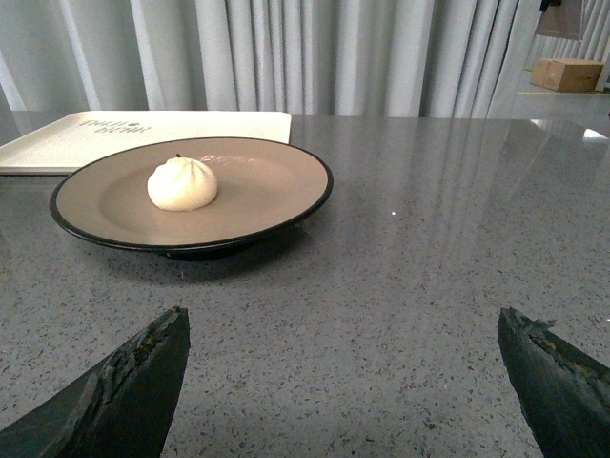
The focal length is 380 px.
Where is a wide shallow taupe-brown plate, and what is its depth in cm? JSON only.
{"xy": [274, 183], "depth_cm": 36.6}
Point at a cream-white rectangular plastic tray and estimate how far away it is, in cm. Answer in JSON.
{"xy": [83, 137], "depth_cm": 56.3}
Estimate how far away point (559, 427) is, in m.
0.079
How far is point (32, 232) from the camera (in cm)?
33.4
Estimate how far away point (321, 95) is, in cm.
70.8
